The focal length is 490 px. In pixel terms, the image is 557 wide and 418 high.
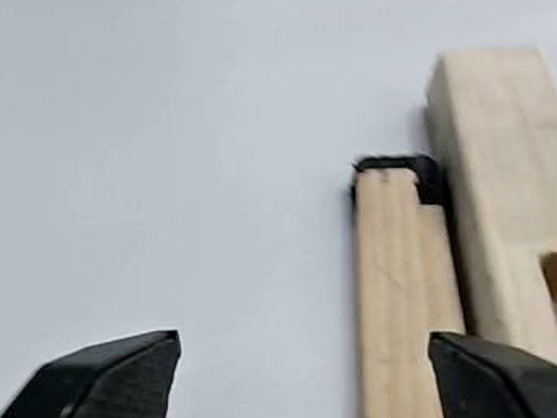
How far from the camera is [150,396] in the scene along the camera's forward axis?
81 mm

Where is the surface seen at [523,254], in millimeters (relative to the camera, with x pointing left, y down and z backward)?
(-61, 11, -120)

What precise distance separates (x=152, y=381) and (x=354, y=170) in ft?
0.32

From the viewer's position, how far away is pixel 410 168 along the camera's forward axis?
0.15 m

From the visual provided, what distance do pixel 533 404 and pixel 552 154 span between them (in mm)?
105

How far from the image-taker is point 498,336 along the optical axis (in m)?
0.11

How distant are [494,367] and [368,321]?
5.4 cm

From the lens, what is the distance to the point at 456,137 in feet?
0.50

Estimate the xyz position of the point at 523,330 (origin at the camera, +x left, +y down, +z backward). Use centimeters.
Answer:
(-5.6, 2.7, -10.6)

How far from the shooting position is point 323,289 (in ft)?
0.43

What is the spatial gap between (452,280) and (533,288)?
19 millimetres

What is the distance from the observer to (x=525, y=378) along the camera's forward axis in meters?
0.06

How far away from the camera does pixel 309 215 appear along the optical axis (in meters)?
0.15

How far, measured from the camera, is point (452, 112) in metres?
0.16

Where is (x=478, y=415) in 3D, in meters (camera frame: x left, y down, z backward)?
(-0.030, 0.031, -0.068)

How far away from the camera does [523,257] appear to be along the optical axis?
11.9 cm

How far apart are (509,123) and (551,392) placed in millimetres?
111
